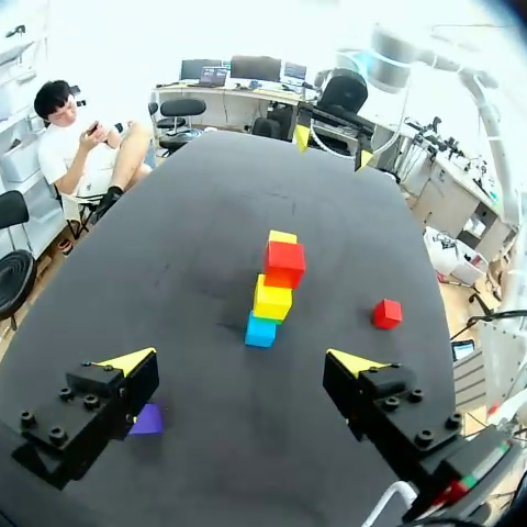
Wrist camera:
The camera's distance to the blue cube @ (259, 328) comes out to 24.1 cm.
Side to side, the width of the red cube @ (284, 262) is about 3.4 cm.
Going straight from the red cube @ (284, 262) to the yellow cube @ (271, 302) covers 3.6 cm.
